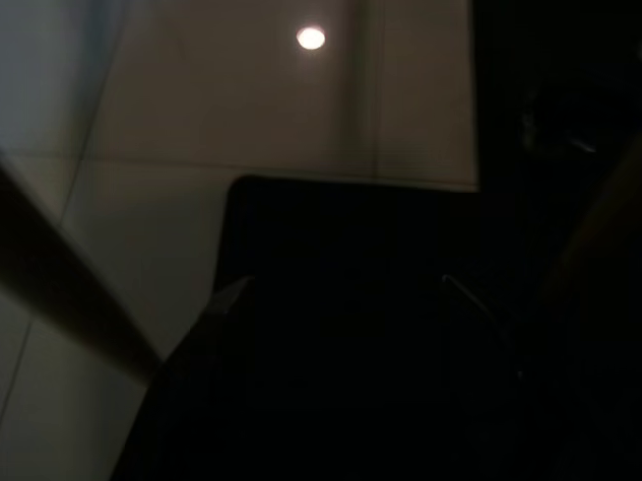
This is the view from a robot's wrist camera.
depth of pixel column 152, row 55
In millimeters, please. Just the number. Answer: 870
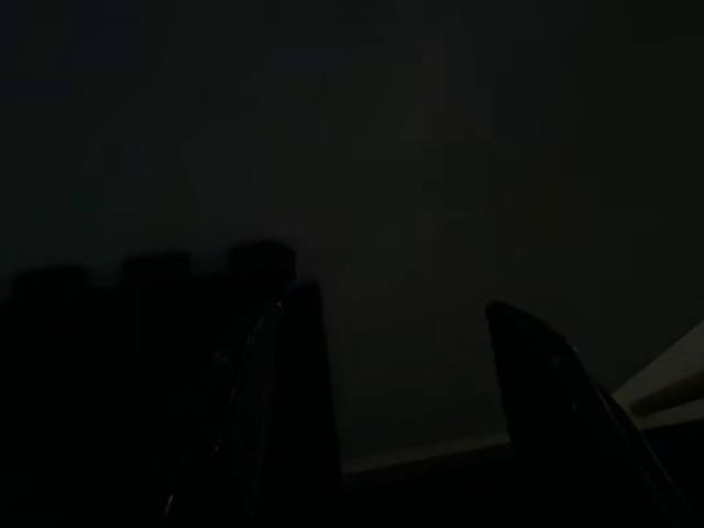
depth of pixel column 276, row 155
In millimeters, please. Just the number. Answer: 192
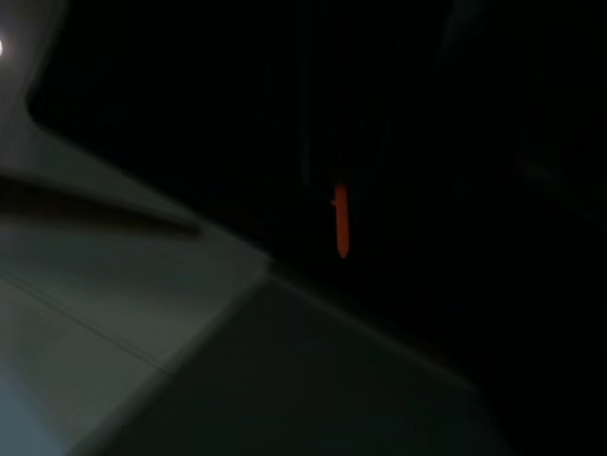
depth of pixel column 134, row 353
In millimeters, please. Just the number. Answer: 747
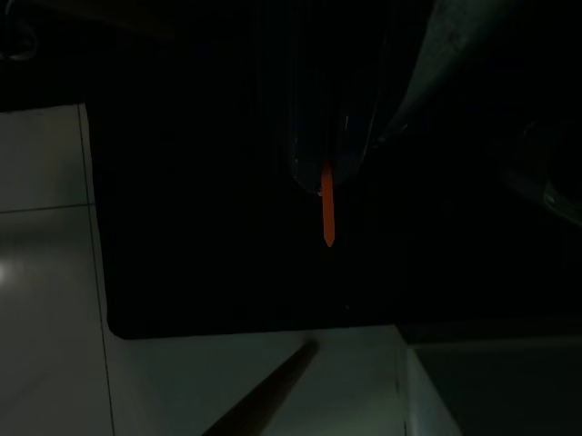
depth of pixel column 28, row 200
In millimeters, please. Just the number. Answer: 722
